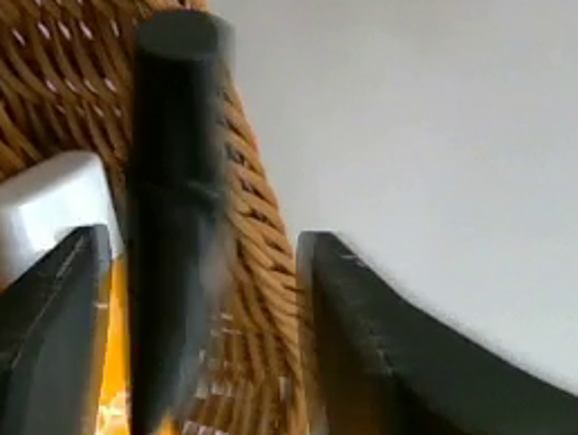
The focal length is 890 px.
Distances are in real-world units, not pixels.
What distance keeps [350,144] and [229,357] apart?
0.09 m

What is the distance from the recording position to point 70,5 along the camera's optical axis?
179 mm

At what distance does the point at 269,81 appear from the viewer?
0.985ft

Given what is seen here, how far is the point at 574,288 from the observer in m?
0.34

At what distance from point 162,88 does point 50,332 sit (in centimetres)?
3.5

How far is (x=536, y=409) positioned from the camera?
0.07m

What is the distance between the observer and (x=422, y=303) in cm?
38.3

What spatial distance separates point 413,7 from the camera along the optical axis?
25.7cm

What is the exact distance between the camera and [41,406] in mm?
99

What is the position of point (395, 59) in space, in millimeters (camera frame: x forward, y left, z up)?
(276, -33, 49)

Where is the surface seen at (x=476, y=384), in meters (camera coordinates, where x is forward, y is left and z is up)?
(0.084, -0.017, -0.015)

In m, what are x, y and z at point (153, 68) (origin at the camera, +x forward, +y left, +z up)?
(0.114, 0.018, 0.020)

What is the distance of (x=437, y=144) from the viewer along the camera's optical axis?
0.987 feet

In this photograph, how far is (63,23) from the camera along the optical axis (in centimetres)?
18.6

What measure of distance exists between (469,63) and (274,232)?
80 mm
